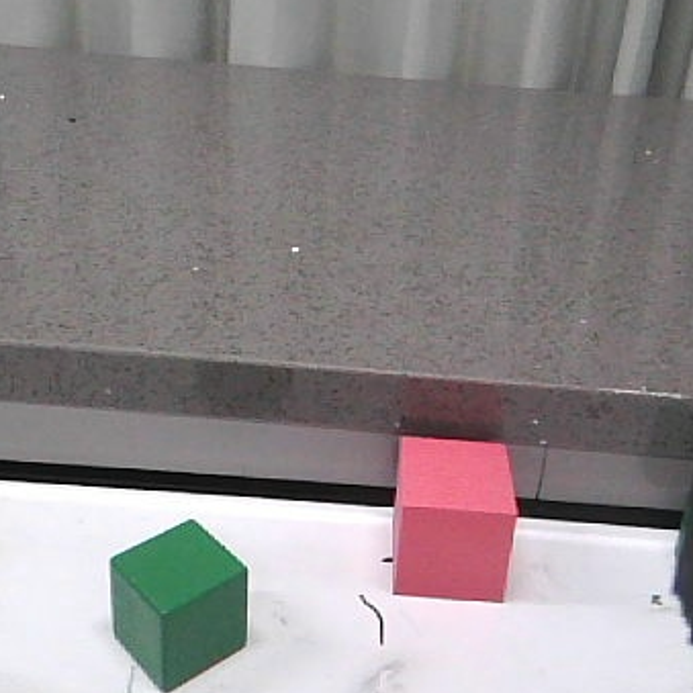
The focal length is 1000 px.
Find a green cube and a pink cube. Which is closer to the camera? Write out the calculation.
Green cube: pixel (178, 585), depth ≈ 46.4 cm
Pink cube: pixel (456, 503), depth ≈ 51.2 cm
Depths: 46.4 < 51.2
Closer to the camera: green cube
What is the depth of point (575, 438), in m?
0.57
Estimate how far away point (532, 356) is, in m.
0.58
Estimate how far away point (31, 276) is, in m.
0.63
